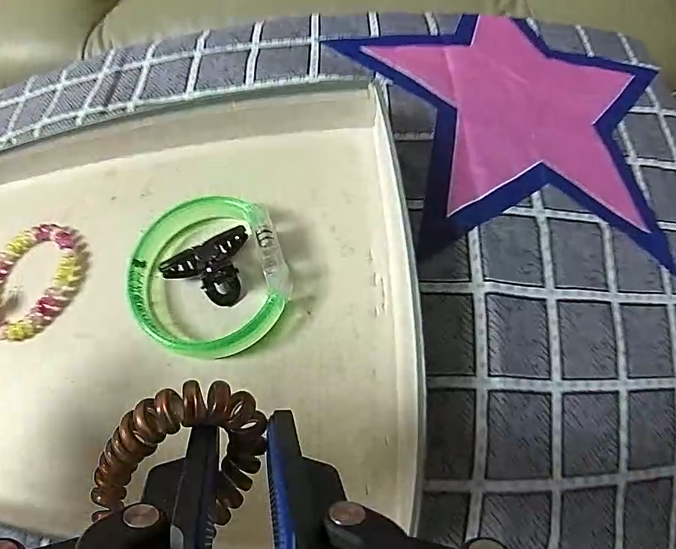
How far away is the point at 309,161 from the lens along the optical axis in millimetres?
234

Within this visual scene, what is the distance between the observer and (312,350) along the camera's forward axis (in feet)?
0.64

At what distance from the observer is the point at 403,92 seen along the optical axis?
25.2 cm

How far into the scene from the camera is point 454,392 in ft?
0.61

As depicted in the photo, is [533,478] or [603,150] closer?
[533,478]

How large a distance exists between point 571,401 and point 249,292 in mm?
156

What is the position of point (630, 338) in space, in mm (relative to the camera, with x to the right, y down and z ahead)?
(147, 27, 193)

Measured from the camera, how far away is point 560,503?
0.17m

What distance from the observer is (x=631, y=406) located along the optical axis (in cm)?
18.1

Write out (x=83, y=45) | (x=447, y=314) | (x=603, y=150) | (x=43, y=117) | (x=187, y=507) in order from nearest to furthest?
(x=187, y=507) → (x=447, y=314) → (x=603, y=150) → (x=43, y=117) → (x=83, y=45)

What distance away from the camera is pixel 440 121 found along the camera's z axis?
9.54 inches

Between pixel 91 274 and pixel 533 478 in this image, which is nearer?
pixel 533 478

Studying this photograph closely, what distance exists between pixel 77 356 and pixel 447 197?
7.86 inches

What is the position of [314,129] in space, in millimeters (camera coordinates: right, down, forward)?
(-10, -77, 239)

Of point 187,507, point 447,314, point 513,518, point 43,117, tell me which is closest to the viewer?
point 187,507

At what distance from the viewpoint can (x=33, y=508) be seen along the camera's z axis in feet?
0.55

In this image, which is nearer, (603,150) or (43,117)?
(603,150)

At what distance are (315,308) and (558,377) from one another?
0.382ft

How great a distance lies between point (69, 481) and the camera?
17.4 cm

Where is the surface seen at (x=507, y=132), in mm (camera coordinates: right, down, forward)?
(98, -80, 239)

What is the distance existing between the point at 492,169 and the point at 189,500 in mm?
213

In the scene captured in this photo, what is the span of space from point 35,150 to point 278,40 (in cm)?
17.0

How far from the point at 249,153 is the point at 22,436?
0.629 ft
